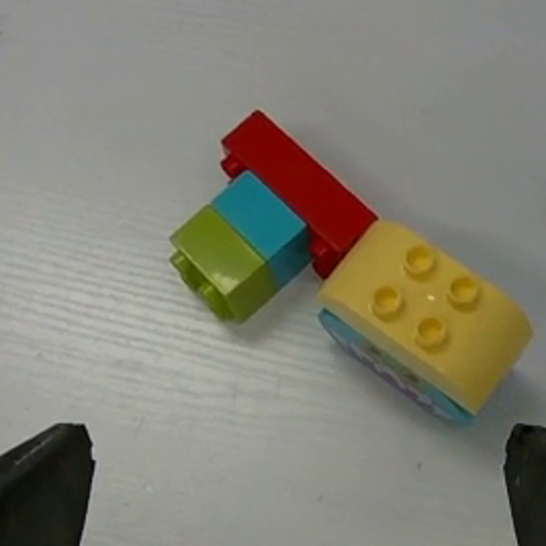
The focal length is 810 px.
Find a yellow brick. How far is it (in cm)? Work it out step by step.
Position in the image: (420, 307)
Opposite edges: (348, 253), (509, 369)
Span in pixels = √((509 - 348)² + (369 - 253)²) = 198 px
Real span ≈ 6.0 cm
Depth = focal length × real span / span in pixels = 810 × 6.0 / 198 = 24.5 cm
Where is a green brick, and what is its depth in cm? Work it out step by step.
Position in the image: (215, 262)
Opposite edges: (182, 226), (258, 308)
Span in pixels = √((258 - 182)² + (308 - 226)²) = 112 px
Real span ≈ 4.1 cm
Depth = focal length × real span / span in pixels = 810 × 4.1 / 112 = 29.7 cm
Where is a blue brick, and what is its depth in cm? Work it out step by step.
Position in the image: (248, 205)
Opposite edges: (233, 182), (302, 268)
Span in pixels = √((302 - 233)² + (268 - 182)²) = 110 px
Real span ≈ 4.0 cm
Depth = focal length × real span / span in pixels = 810 × 4.0 / 110 = 29.5 cm
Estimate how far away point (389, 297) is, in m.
0.239
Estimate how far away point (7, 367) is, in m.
0.306
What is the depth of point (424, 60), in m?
0.328
